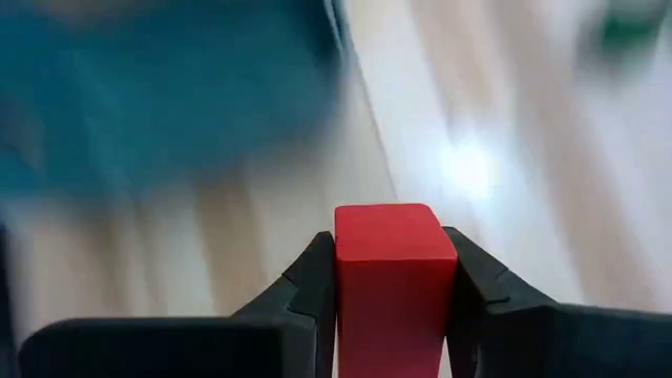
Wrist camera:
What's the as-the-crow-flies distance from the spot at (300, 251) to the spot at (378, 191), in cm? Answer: I'd say 6.5 cm.
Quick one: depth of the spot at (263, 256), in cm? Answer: Looks like 22.8 cm.
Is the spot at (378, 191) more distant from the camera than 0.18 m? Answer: yes
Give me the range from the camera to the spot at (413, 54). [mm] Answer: About 240 mm from the camera.
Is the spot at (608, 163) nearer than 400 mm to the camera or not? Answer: yes
